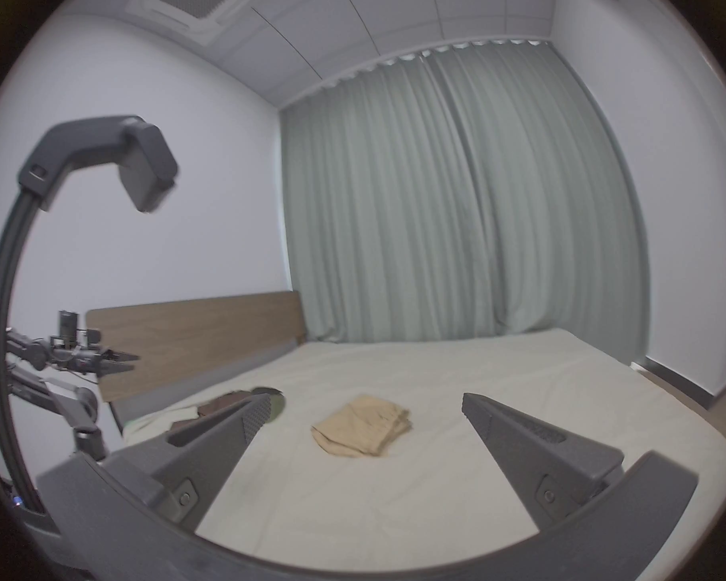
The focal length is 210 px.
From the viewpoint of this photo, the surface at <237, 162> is 1.34 metres away.
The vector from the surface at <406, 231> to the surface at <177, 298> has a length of 1.49 metres.
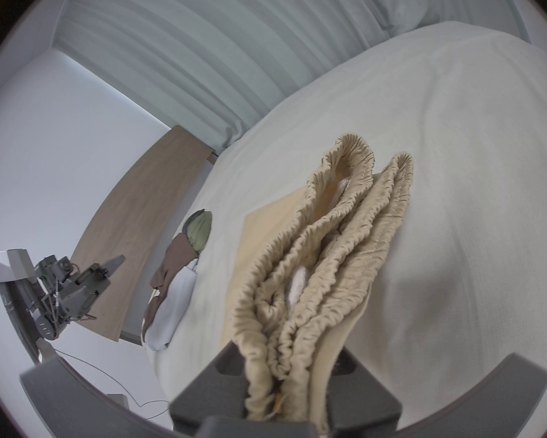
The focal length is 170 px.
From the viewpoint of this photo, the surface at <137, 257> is 0.75 metres away.
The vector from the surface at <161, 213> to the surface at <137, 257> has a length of 0.31 metres.
